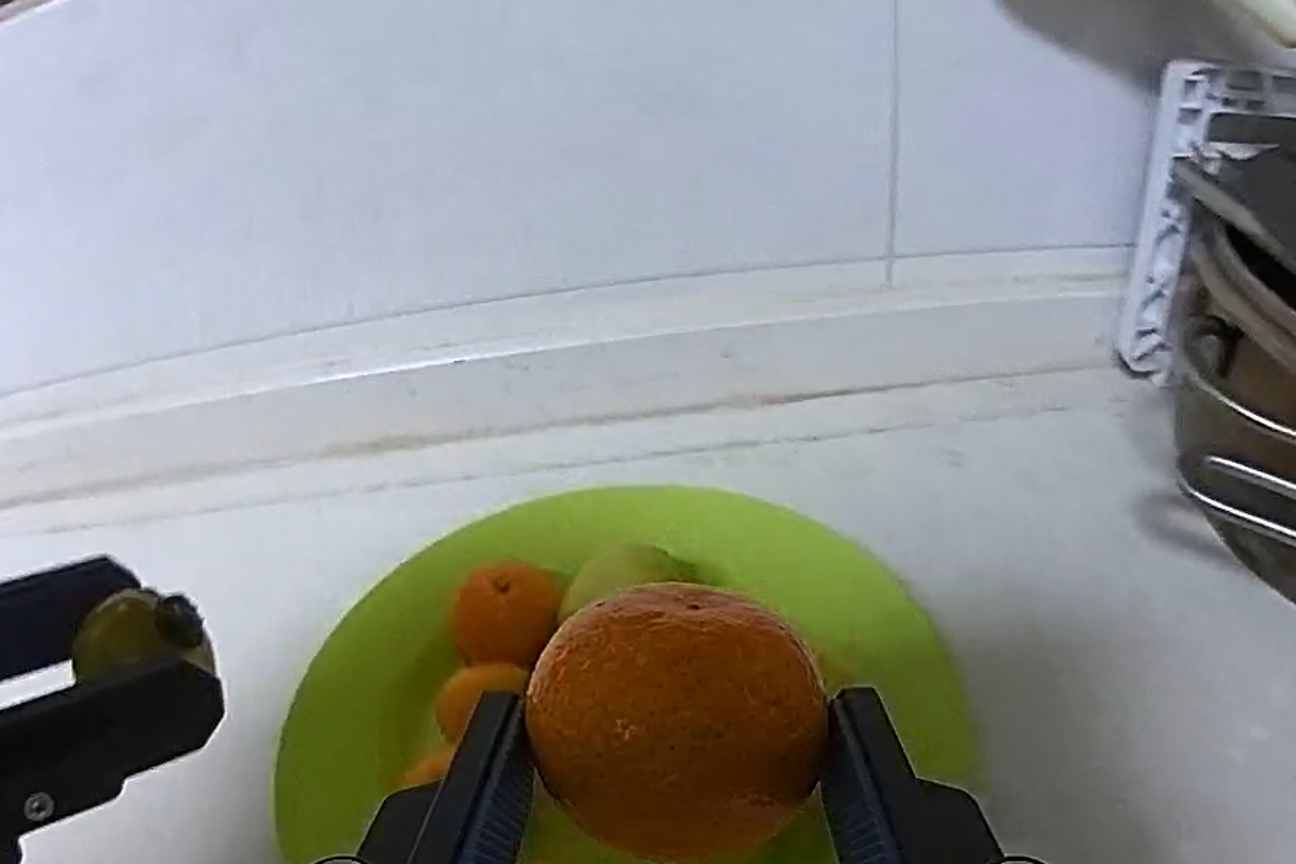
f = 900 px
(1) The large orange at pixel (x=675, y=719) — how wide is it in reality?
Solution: About 0.040 m.
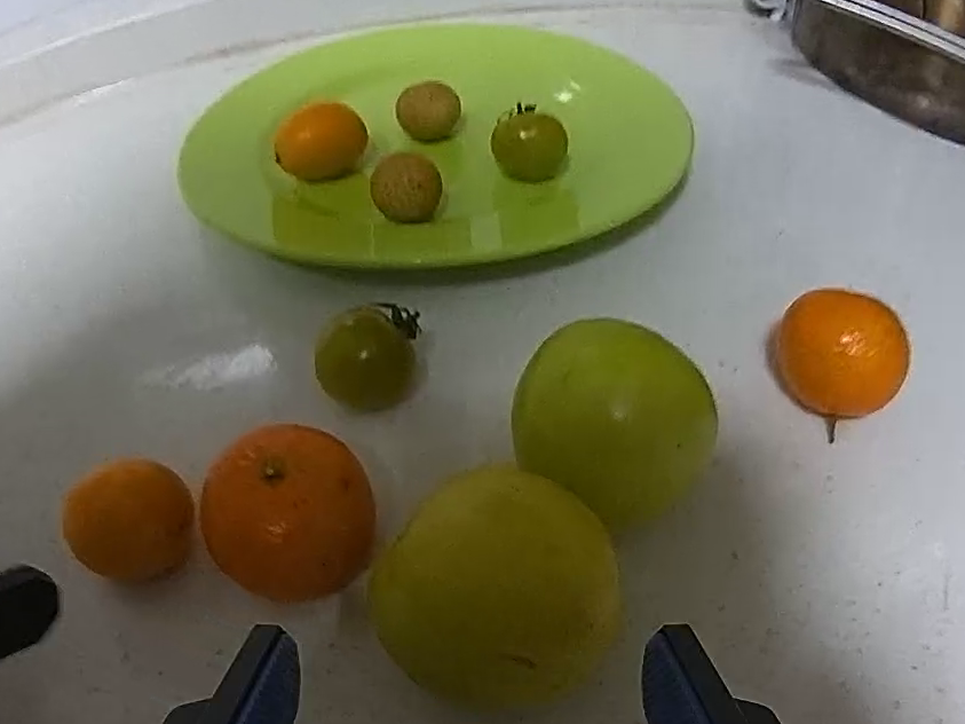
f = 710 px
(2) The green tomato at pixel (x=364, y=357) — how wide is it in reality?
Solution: About 0.029 m.
